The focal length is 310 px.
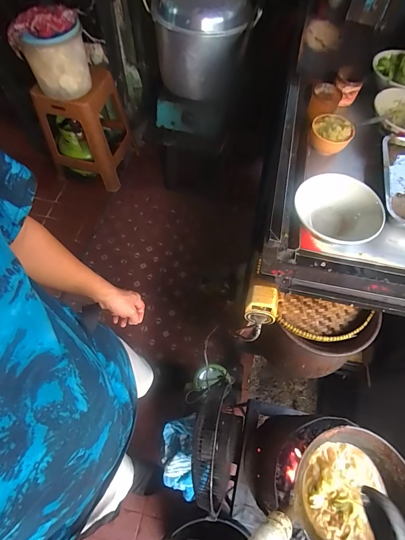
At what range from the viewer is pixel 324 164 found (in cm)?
71.2

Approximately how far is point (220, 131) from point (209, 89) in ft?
0.516

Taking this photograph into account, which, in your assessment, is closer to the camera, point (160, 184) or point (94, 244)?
point (94, 244)

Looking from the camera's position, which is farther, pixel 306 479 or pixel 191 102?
pixel 191 102

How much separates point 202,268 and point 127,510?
3.263ft

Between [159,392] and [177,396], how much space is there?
0.256 ft

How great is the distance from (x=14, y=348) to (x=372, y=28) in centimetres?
110.8

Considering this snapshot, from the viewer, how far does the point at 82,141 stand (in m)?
1.542

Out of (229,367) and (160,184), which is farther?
(160,184)

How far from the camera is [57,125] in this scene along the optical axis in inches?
59.89

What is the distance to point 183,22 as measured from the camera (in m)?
1.093

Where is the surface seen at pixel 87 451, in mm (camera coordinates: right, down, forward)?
(-111, 175, 286)

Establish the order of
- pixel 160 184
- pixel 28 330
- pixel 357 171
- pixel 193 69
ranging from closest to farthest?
pixel 28 330
pixel 357 171
pixel 193 69
pixel 160 184

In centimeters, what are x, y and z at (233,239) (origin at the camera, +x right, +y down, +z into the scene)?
(17.6, -16.8, 174.3)

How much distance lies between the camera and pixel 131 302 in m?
0.669

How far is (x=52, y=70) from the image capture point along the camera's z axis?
1.233m

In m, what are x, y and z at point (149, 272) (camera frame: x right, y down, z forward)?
(-0.260, 0.015, 1.500)

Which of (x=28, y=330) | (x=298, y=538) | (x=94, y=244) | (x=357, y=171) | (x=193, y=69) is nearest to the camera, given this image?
(x=28, y=330)

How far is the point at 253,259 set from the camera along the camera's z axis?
1.265 meters

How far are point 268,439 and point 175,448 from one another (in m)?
0.266

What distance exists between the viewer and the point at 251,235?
1763 mm

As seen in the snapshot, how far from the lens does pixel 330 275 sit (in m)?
0.547

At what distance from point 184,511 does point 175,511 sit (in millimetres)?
30
